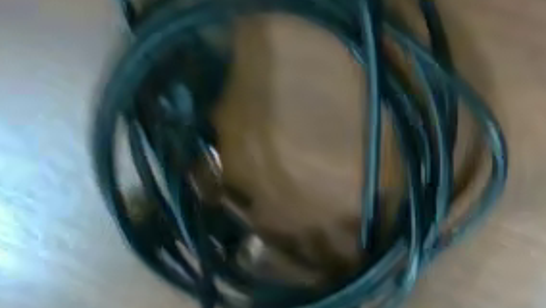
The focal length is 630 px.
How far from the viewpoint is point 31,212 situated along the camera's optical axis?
0.327m

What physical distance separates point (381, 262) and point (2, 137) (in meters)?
0.199

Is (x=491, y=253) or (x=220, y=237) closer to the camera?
(x=491, y=253)

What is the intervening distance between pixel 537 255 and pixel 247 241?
0.126 metres

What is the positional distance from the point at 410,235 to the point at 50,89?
0.182 metres

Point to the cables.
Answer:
(370, 131)

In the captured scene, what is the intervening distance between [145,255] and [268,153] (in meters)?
0.078

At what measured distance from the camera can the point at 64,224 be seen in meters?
0.321

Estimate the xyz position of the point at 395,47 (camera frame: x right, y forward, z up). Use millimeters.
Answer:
(48, 246, 41)

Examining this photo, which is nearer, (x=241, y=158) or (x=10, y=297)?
(x=241, y=158)

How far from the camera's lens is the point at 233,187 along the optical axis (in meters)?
0.282

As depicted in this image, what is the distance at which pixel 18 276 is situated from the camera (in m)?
0.338

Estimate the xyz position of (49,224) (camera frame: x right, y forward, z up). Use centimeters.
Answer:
(-11.1, 32.4, -3.6)

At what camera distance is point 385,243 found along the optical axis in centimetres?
25.7

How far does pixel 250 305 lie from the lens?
0.910ft

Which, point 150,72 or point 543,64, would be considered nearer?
point 543,64

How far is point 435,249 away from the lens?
0.814 ft

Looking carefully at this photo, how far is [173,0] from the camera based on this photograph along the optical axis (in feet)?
0.906
